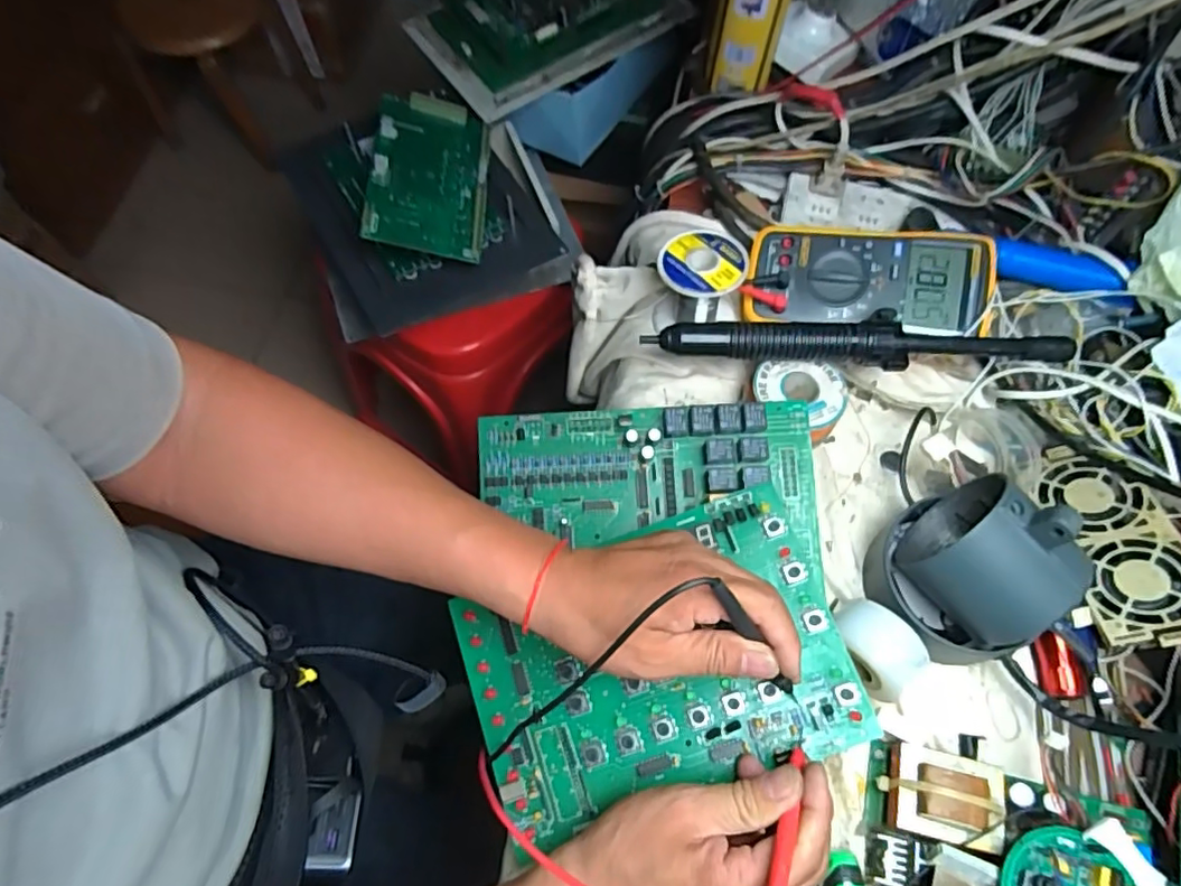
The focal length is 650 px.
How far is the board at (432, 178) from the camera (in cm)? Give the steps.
Edges: (443, 99), (417, 252)
Actual span ≈ 16.8 cm
Span in the image = √((443 - 417)² + (252 - 99)²) = 155 px
Depth = focal length × actual span / span in the image = 650 × 16.8 / 155 = 70.5 cm
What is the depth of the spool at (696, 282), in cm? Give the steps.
Edges: (701, 230), (701, 322)
Actual span ≈ 7.2 cm
Span in the image = 322 - 230 = 92 px
Depth = focal length × actual span / span in the image = 650 × 7.2 / 92 = 50.9 cm
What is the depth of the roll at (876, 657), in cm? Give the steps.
Edges: (849, 600), (897, 702)
Actual span ≈ 7.1 cm
Span in the image = √((897 - 849)² + (702 - 600)²) = 113 px
Depth = focal length × actual span / span in the image = 650 × 7.1 / 113 = 40.8 cm
